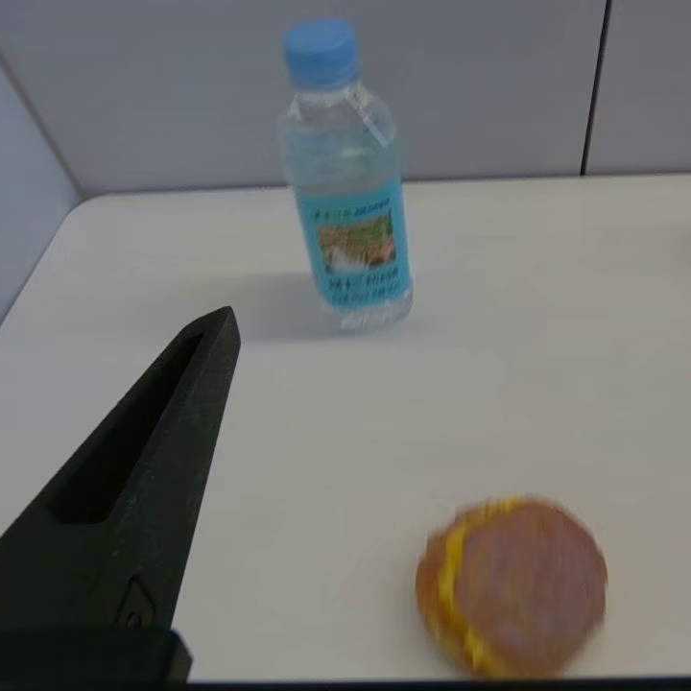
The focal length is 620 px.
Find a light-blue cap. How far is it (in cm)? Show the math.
Location: (320, 41)
Endpoints: (285, 58), (356, 50)
Size in the image = sqrt((356 - 285)^2 + (58 - 50)^2) = 71 px
Physical size ≈ 3.1 cm
Depth = focal length * physical size / size in the image = 620 * 3.1 / 71 = 27.1 cm
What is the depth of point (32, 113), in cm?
44.2
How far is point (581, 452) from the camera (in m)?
0.33
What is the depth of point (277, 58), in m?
0.41
